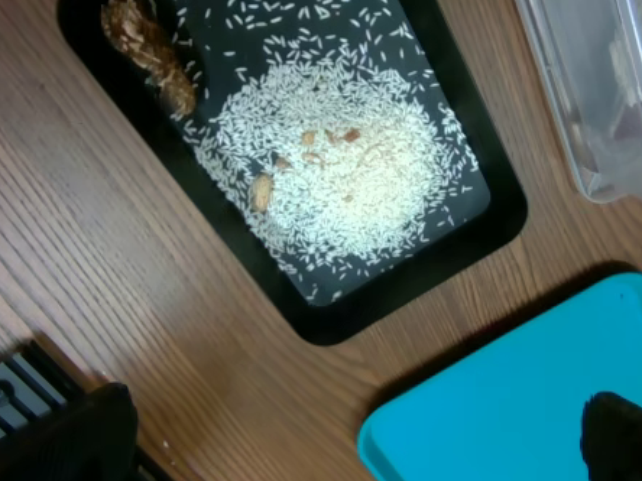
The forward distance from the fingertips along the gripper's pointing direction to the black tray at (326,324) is 22.9 centimetres.
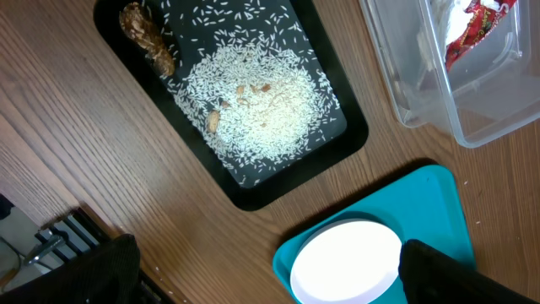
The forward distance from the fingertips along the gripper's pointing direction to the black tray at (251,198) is 23.0 centimetres.
